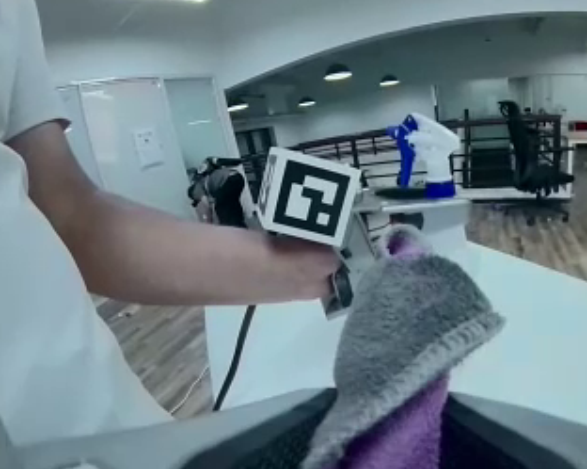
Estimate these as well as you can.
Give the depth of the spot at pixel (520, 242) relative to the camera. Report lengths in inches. The spot at pixel (520, 242) sits about 72.2 in away.
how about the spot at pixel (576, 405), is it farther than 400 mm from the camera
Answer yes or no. No
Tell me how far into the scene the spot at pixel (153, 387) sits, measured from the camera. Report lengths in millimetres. It's 1592 mm away.
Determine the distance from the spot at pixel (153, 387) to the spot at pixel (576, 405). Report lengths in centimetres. Straight line: 195.6 cm.
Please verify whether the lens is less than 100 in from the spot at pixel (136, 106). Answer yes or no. No
